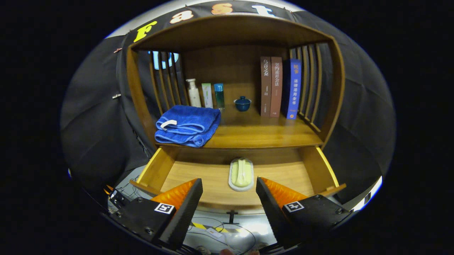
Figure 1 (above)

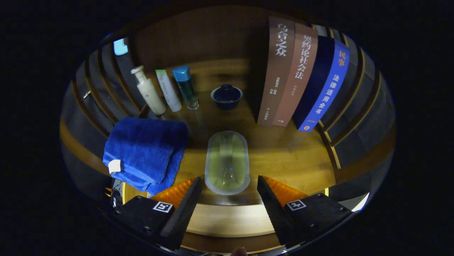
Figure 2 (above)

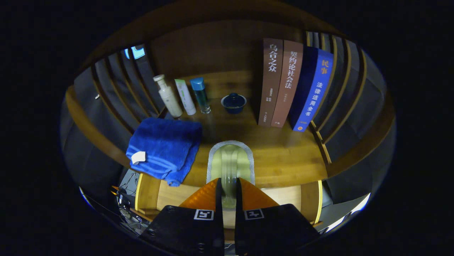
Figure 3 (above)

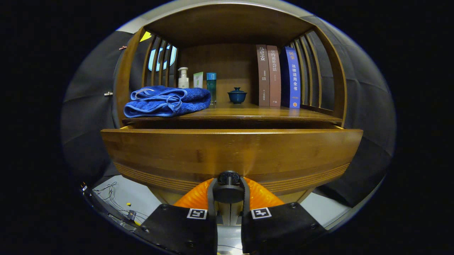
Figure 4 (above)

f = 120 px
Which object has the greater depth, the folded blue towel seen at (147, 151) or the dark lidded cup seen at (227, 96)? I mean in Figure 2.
The dark lidded cup.
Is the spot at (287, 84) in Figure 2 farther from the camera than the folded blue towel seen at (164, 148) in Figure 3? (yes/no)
No.
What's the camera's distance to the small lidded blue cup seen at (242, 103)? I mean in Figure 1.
17.4 inches.
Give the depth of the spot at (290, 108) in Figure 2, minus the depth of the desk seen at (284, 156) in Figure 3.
-1.9 inches.
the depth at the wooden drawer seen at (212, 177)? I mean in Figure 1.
13.3 inches.
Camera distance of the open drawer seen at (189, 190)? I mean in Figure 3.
12.3 inches.
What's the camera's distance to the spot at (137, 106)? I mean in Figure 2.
10.4 inches.
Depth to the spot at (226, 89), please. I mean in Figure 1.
20.6 inches.
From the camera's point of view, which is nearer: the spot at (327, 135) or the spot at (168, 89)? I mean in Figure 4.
The spot at (327, 135).
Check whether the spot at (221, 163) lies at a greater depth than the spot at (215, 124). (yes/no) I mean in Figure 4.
No.
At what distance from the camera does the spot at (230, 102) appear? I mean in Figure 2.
9.9 inches.
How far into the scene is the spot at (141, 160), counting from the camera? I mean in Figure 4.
5.5 inches.
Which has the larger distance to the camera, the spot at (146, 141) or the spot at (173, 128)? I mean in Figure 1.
The spot at (146, 141).
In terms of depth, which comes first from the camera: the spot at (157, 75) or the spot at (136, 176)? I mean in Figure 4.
The spot at (136, 176).
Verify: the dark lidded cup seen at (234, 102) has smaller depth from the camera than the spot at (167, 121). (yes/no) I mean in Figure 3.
No.
